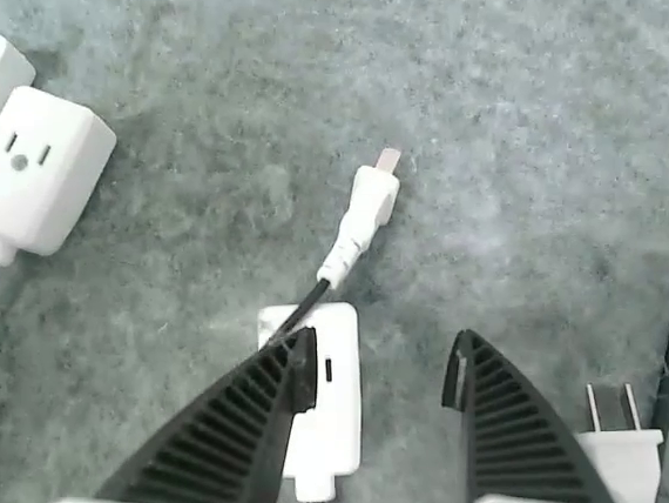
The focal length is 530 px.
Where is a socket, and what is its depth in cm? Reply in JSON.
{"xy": [36, 169], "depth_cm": 17.2}
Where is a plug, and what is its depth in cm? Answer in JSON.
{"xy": [617, 451], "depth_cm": 15.7}
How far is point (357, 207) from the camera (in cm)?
17.4
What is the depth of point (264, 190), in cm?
18.7
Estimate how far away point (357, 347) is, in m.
0.169
